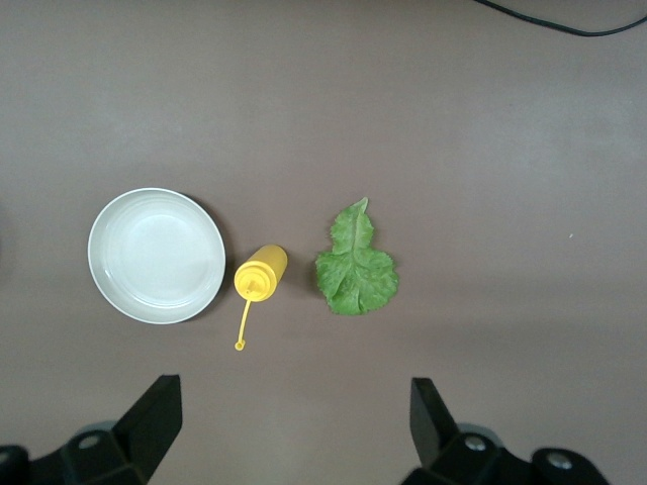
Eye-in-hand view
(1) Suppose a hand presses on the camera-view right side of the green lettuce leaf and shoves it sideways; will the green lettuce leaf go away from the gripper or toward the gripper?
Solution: toward the gripper
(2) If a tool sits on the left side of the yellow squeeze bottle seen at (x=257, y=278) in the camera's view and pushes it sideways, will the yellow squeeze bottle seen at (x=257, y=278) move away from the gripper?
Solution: no
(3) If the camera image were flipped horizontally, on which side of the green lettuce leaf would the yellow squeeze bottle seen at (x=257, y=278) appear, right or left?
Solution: right
